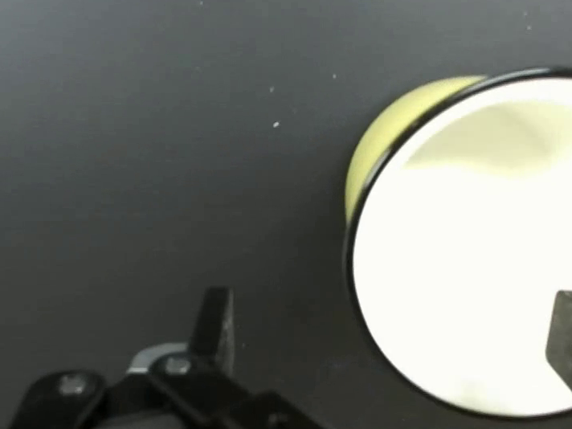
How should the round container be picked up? Grip its rim gently, keeping it level.
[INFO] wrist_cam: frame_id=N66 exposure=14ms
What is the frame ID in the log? The frame ID is N66.
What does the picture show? A pale yellow, round container with a white interior and a black rim sits on a dark surface, with black gripper parts at the edges of the view.
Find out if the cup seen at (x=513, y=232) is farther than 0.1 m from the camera yes
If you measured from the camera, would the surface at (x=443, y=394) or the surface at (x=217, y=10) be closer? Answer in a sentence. From the camera's viewpoint, the closer of the surface at (x=443, y=394) and the surface at (x=217, y=10) is the surface at (x=443, y=394).
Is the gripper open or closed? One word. Open
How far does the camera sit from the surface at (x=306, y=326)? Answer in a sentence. The distance from the camera to the surface at (x=306, y=326) is 0.250 m.
